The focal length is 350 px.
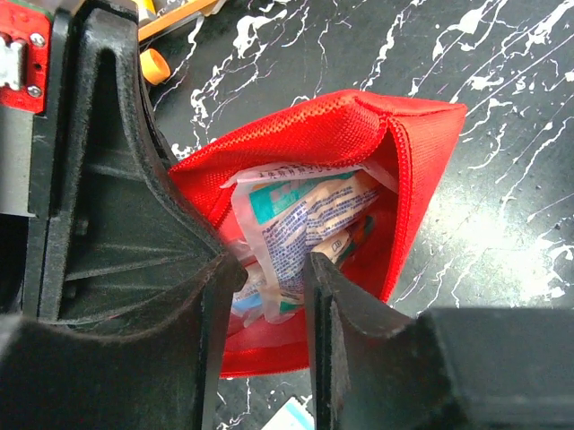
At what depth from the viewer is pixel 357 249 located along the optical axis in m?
0.156

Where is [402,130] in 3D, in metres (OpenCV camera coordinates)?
(0.034, -0.026, 0.106)

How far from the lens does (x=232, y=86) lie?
1.077 ft

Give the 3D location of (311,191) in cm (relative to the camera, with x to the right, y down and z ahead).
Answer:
(0.9, -1.0, 12.8)

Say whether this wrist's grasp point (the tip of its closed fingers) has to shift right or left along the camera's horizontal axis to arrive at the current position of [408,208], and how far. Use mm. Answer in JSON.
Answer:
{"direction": "right", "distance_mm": 47}

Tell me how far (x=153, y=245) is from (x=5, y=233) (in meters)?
0.045

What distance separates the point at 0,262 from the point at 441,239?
0.845 ft

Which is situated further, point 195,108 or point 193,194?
point 195,108

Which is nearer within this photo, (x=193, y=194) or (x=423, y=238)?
(x=193, y=194)

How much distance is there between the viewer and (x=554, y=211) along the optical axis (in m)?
0.241

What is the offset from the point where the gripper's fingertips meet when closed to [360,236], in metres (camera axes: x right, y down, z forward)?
(0.040, -0.009, 0.004)

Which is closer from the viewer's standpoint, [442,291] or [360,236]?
[360,236]

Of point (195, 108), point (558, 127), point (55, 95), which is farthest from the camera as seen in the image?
point (195, 108)

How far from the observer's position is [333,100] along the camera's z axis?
0.094 metres

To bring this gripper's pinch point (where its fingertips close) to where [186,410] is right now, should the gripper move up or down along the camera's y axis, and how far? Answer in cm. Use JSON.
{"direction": "down", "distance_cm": 2.5}

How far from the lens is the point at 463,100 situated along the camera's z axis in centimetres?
26.3

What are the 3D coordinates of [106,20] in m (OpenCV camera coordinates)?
(-0.042, -0.046, 0.080)

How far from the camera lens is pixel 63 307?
11.9 centimetres

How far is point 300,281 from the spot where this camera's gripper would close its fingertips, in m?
0.017

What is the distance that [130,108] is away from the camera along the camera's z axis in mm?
85

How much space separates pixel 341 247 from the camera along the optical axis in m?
0.151

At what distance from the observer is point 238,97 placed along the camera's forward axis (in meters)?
0.326

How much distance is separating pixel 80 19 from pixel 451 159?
0.254 meters

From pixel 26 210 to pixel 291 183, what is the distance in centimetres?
7.6

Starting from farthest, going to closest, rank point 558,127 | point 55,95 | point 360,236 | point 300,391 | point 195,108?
point 195,108
point 300,391
point 558,127
point 360,236
point 55,95

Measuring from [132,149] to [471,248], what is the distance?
0.801 ft

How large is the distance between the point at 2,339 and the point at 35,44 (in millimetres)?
59
